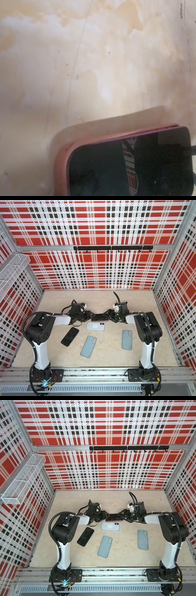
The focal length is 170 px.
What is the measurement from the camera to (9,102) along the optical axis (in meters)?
0.084

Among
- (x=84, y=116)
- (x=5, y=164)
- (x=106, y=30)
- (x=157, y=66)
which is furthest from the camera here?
(x=157, y=66)

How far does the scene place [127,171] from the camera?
121mm

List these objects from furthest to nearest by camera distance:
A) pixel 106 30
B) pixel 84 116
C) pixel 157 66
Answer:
pixel 157 66 → pixel 106 30 → pixel 84 116

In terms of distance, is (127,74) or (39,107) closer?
(39,107)

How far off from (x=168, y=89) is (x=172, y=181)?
0.105m

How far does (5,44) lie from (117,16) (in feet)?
0.320

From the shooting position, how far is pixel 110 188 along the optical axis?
109 mm

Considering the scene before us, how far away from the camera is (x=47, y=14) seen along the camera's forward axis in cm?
10.2

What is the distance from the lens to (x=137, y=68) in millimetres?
166

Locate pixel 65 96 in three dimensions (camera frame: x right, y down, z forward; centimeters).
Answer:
(-2.0, -0.1, 10.6)

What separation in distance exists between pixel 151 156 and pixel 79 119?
72 millimetres

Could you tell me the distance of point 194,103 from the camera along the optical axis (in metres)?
0.285

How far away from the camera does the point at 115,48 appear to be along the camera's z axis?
14.5 centimetres

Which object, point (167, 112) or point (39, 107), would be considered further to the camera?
point (167, 112)

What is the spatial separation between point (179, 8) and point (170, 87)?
0.395 feet

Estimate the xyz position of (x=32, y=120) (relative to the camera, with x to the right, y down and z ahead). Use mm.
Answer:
(-34, 11, 91)

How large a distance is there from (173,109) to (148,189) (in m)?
0.122

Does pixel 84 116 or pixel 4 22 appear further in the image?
pixel 84 116

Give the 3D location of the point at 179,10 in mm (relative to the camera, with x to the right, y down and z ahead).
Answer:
(120, -119, 254)

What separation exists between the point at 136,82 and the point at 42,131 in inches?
4.04

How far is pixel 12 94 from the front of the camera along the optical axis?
0.279ft

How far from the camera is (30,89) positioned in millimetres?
91
